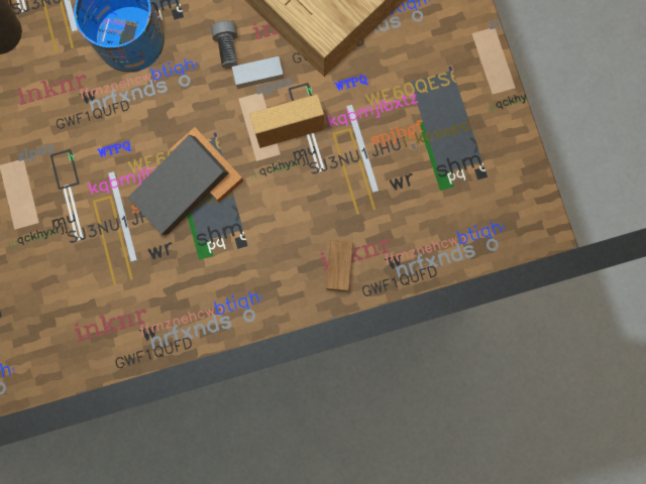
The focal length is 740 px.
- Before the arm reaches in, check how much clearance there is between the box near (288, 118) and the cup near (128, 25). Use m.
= 0.15
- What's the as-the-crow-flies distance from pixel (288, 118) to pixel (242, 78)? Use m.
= 0.10
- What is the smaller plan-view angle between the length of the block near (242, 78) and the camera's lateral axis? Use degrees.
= 13
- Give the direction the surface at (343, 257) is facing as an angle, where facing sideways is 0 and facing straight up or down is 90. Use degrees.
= 90
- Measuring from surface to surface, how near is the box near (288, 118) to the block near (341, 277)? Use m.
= 0.14
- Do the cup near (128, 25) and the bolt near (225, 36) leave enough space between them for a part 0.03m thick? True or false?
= True
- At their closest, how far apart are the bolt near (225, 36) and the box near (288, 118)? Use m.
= 0.08
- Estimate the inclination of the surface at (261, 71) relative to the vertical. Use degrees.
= 90
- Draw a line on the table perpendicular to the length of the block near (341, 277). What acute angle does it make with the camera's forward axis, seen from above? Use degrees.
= 84
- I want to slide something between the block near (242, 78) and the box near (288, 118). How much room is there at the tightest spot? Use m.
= 0.05
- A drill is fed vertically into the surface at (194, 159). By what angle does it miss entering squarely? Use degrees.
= 14
